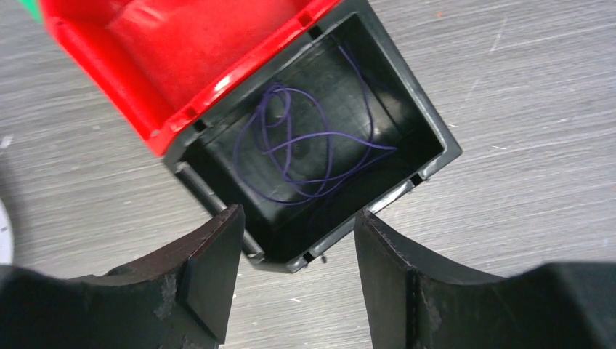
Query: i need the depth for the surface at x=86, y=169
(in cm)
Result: Approx. 27.8 centimeters.
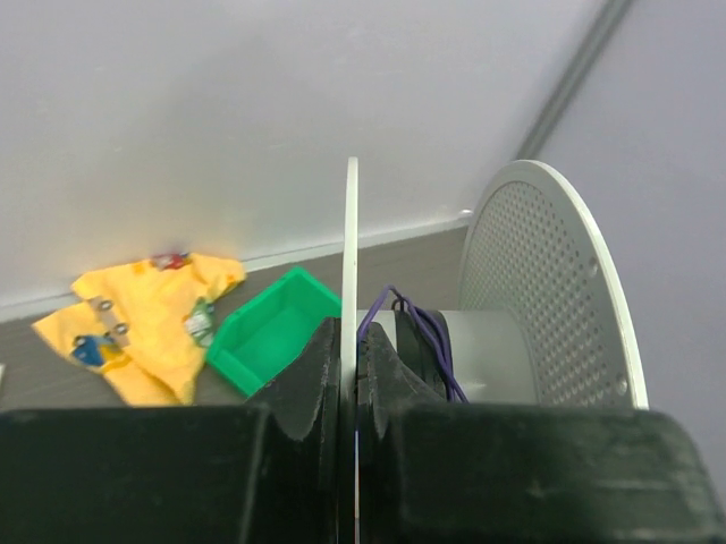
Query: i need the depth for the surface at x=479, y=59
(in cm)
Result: Approx. 73.1 centimeters.
